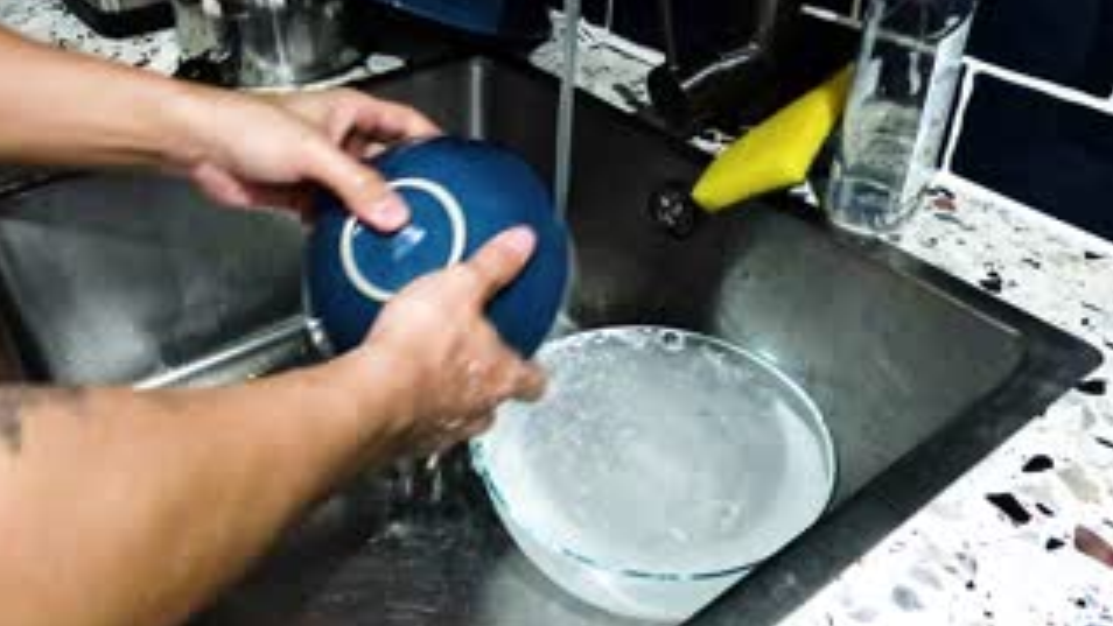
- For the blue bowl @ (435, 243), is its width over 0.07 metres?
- Yes.
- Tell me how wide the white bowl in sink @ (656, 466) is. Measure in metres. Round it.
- 0.22 metres.
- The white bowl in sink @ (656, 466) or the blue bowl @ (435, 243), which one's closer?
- The blue bowl.
